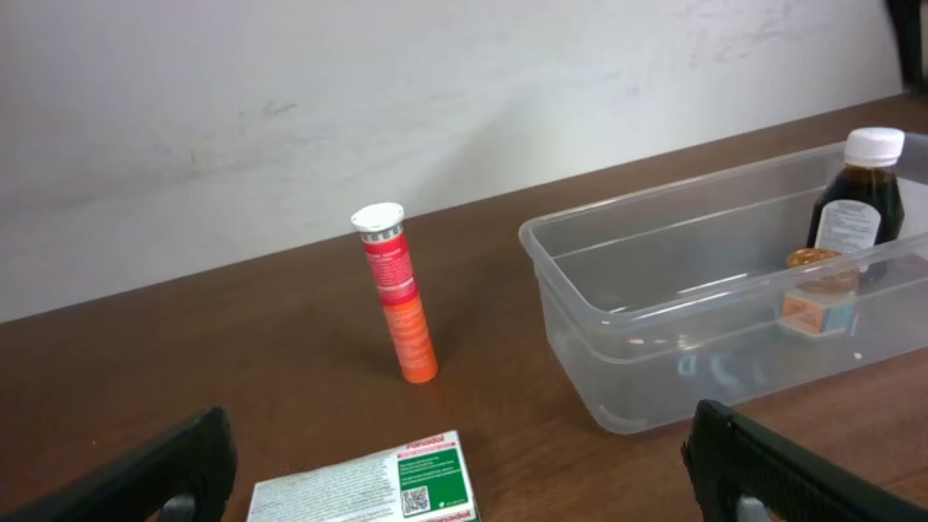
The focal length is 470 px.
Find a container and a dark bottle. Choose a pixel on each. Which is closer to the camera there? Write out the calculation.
Container: pixel (664, 277), depth ≈ 38.6 cm
Dark bottle: pixel (859, 215), depth ≈ 34.5 cm
Depths: 34.5 < 38.6
Answer: dark bottle
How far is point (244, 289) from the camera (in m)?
0.544
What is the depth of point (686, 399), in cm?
27.8
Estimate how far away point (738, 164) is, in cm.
60.9
